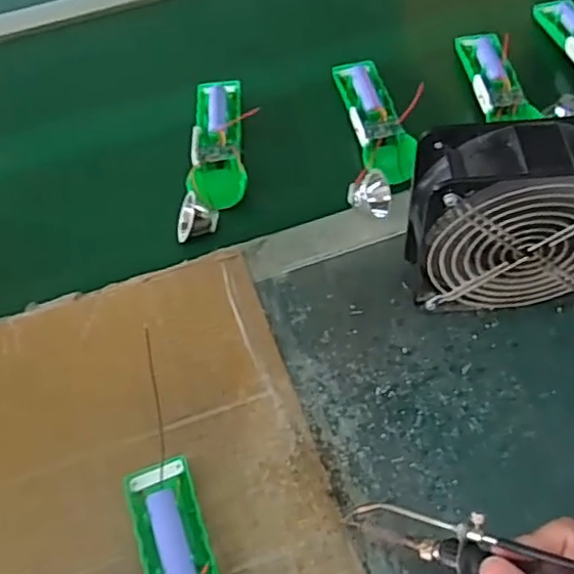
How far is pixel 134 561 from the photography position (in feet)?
1.405

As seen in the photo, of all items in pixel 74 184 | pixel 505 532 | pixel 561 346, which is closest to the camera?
pixel 505 532

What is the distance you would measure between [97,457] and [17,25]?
667 mm

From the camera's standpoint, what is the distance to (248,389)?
484 millimetres

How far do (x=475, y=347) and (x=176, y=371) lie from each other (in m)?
0.222

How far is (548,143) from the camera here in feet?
1.328

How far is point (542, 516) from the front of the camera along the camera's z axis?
16.75 inches

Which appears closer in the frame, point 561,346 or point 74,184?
point 561,346

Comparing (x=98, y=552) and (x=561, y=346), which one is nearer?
(x=98, y=552)

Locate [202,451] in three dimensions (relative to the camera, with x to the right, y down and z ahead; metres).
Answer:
(-0.058, 0.113, 0.459)

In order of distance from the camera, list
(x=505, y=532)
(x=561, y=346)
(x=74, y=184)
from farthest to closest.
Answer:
(x=74, y=184) → (x=561, y=346) → (x=505, y=532)

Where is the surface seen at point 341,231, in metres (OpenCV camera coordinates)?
(0.047, -0.047, 0.568)

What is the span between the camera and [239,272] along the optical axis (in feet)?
1.769

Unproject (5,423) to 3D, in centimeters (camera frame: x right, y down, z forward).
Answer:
(-19.9, 9.7, 48.2)

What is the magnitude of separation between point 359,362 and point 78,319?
0.217 m

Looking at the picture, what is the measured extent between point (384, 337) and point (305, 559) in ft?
0.565

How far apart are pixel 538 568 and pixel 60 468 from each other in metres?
0.312

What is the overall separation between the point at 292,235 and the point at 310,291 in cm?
5.7

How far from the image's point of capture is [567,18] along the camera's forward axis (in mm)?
636

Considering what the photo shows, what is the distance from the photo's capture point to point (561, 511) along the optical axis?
427 millimetres

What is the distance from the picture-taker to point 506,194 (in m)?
0.406

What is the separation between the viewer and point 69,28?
2.948 ft
